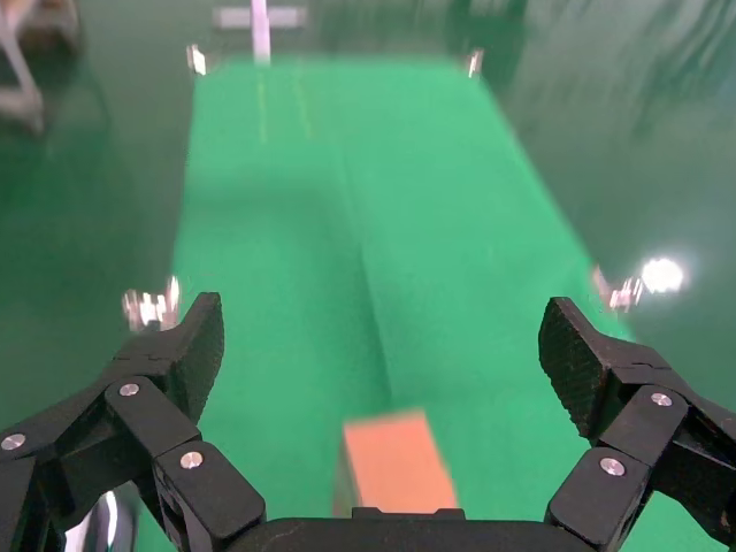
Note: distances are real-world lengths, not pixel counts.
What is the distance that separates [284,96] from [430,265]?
475 millimetres

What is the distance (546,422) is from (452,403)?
9.8 cm

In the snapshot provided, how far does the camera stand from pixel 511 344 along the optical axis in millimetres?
590

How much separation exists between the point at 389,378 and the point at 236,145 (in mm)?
498

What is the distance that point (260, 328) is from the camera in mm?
610

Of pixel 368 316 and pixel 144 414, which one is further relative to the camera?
pixel 368 316

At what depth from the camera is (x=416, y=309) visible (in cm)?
62.6

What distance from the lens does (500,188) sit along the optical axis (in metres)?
0.778

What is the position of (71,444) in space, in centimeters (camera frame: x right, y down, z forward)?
(-5.5, 3.1, 9.0)

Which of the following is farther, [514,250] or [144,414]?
[514,250]

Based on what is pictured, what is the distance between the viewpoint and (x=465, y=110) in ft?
2.955

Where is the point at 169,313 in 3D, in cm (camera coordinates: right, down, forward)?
(-24.9, 4.7, 62.1)

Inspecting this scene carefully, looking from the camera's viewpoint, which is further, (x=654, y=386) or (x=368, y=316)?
(x=368, y=316)

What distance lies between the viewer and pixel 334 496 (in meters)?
0.484

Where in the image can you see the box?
(393, 466)

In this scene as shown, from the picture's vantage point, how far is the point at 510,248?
2.270 ft

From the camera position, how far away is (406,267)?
67.3 cm

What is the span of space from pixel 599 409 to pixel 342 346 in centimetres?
48.5
